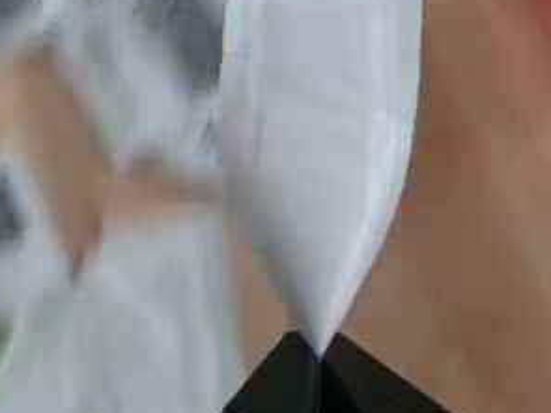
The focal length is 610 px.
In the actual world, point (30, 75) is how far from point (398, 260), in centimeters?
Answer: That's roughly 12.4 centimeters.
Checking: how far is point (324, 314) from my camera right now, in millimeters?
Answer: That's 102 millimeters.
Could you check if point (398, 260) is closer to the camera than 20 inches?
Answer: yes
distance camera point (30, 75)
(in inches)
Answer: 7.3 inches.
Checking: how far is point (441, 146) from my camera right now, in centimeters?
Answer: Its depth is about 18.6 centimeters.
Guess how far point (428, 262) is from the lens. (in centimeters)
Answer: Close to 18.1 centimeters.
